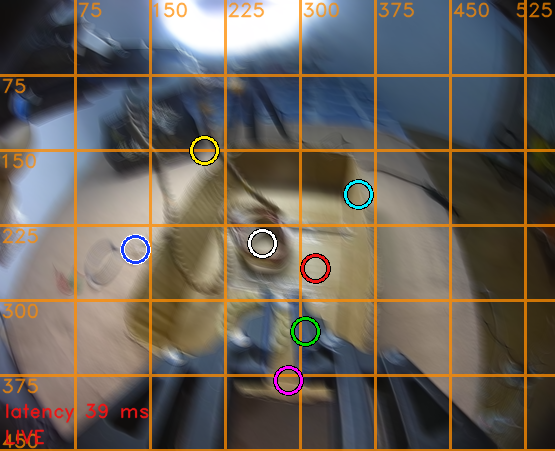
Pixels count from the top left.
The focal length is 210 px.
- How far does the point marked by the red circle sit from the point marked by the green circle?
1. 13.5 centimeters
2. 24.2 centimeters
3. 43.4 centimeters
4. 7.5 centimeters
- 1.
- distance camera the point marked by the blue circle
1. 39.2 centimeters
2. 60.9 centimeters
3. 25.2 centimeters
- 3.
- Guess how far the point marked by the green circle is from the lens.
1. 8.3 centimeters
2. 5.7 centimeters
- 1.
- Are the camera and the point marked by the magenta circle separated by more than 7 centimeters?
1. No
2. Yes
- 2.
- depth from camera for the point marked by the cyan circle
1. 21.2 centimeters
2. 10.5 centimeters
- 1.
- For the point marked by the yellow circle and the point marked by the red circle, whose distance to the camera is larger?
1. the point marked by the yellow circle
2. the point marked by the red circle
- 1.
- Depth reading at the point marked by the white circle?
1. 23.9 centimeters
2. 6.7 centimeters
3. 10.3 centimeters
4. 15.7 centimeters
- 1.
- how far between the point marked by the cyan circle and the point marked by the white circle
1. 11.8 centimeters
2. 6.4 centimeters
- 1.
